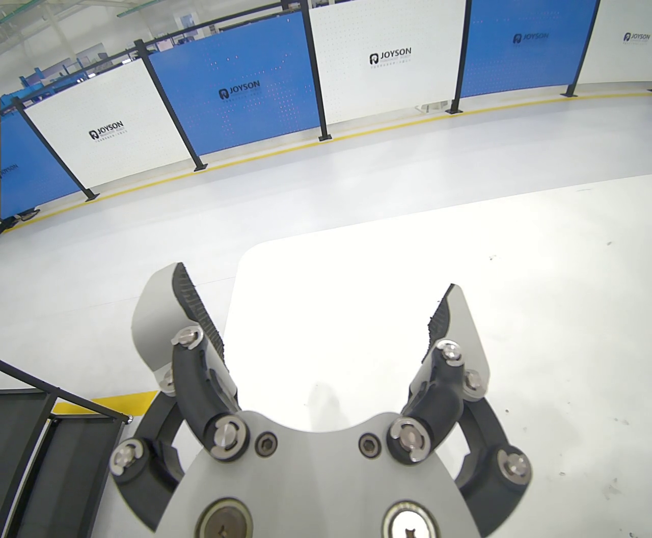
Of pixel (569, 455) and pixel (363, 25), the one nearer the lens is pixel (569, 455).
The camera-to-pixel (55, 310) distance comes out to 1.55 metres.
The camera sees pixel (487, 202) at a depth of 0.42 metres.
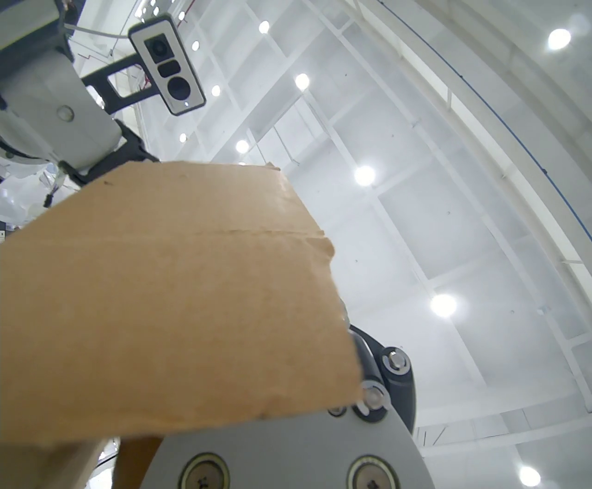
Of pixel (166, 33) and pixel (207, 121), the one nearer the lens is pixel (166, 33).
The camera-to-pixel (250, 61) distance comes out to 5.34 metres.
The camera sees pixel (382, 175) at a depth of 4.36 metres.
